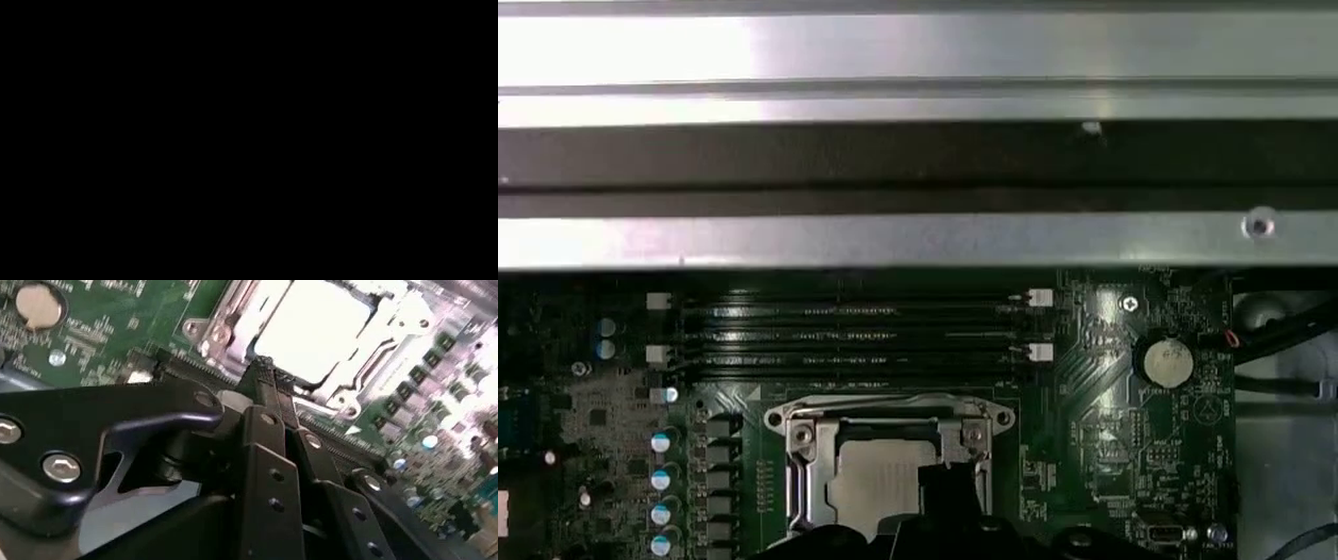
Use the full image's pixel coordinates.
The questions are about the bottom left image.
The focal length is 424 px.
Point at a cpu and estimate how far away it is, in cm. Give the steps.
Pixel: (324, 325)
Edge pixels: (277, 307), (351, 353)
Apparent size = √((351 - 277)² + (353 - 307)²) = 87 px
True size ≈ 4.2 cm
Depth = focal length × true size / apparent size = 424 × 4.2 / 87 = 20.5 cm
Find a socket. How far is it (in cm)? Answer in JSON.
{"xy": [213, 325], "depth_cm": 19.5}
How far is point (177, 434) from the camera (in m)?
0.106
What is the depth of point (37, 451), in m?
0.072
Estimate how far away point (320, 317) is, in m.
0.189
